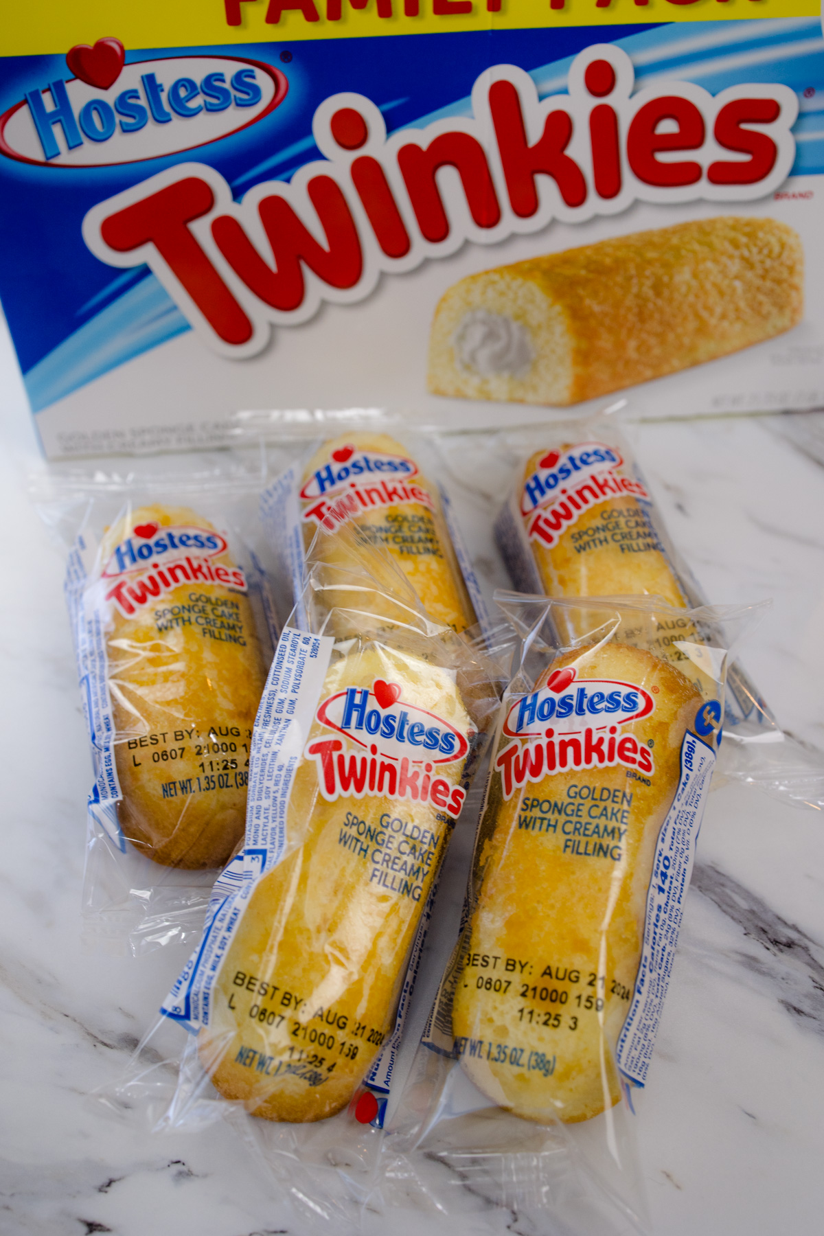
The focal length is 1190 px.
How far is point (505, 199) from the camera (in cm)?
34.5
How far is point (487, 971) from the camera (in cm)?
25.4
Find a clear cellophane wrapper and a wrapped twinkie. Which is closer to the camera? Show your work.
Clear cellophane wrapper: pixel (162, 676), depth: about 29.8 cm
Wrapped twinkie: pixel (336, 842), depth: about 25.9 cm
Compare the depths: 25.9 < 29.8
Closer: wrapped twinkie
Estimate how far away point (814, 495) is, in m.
0.386
